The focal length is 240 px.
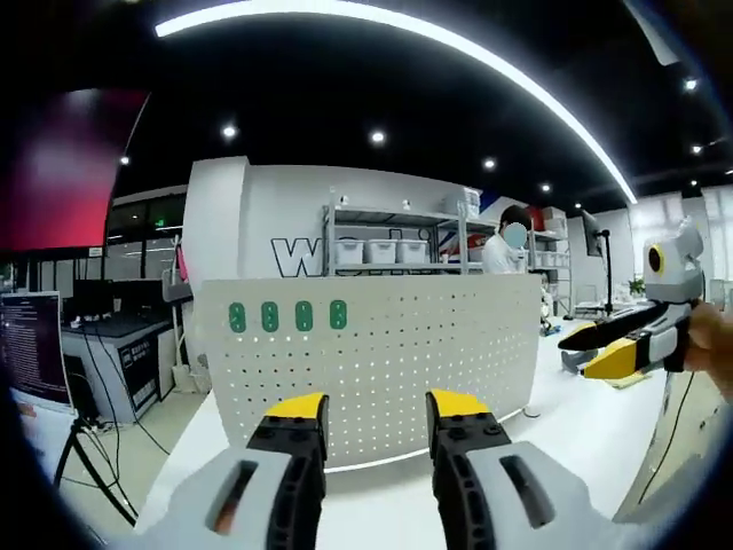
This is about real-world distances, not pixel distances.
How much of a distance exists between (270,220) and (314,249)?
62.6 cm

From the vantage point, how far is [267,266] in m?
2.570

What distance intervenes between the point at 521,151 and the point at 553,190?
5.501ft

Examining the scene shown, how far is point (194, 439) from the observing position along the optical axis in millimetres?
358

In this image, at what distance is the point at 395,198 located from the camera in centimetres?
308.1

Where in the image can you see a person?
[504,240]

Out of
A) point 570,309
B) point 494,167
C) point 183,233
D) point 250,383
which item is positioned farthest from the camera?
point 570,309

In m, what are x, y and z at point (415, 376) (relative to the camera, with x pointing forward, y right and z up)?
(0.401, 0.075, -0.169)

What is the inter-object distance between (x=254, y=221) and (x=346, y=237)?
111.8 centimetres

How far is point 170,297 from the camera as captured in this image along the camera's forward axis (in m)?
1.790

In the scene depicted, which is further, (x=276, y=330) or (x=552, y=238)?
(x=552, y=238)

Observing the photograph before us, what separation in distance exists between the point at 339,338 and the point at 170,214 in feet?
12.074

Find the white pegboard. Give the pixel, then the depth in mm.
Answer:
(378, 367), 381 mm

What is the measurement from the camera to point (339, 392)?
0.362 m

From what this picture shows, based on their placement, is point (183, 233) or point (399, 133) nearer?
point (183, 233)

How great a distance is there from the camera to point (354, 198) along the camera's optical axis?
2904 millimetres

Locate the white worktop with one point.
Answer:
(378, 493)

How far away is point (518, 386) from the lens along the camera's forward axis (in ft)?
1.603

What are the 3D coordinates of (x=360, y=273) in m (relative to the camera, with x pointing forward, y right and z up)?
(2.890, -0.148, 0.088)

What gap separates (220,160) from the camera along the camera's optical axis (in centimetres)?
211.0
